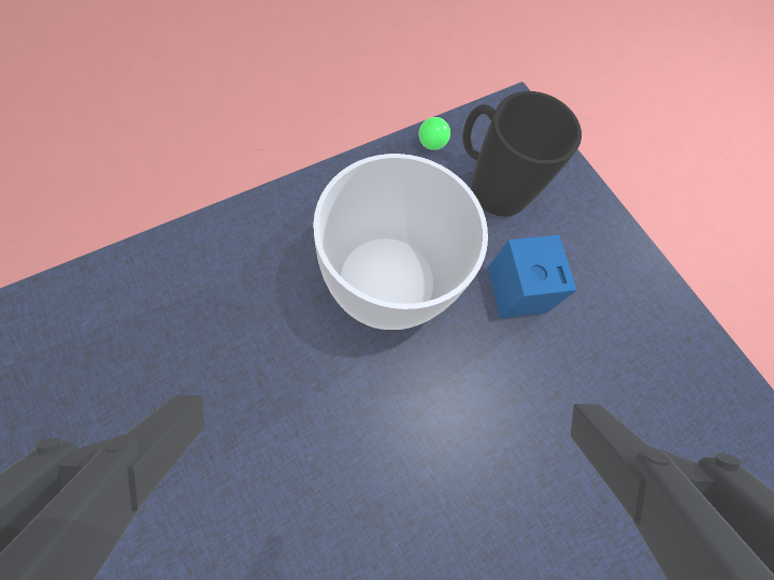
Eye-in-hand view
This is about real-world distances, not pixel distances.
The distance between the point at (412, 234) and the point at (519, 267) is 5.1 inches.
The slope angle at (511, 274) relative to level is 90 degrees.
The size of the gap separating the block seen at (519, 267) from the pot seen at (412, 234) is 1.9 inches.
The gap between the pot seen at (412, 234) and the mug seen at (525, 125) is 2.9 inches.
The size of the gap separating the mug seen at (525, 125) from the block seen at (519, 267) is 2.3 inches.
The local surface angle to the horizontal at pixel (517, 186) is 87 degrees.
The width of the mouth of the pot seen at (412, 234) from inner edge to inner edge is 5.7 inches.
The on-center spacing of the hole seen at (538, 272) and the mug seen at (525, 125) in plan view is 5.8 inches.
